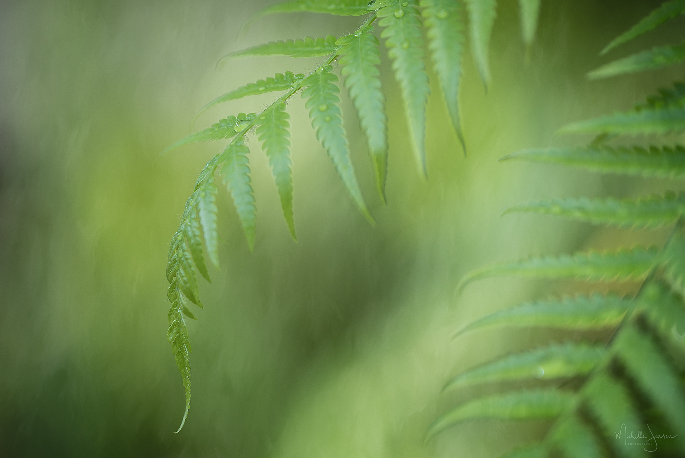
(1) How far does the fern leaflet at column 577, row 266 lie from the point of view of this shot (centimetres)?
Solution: 12.3 cm
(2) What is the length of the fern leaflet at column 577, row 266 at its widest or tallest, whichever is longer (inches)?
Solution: 2.2 in
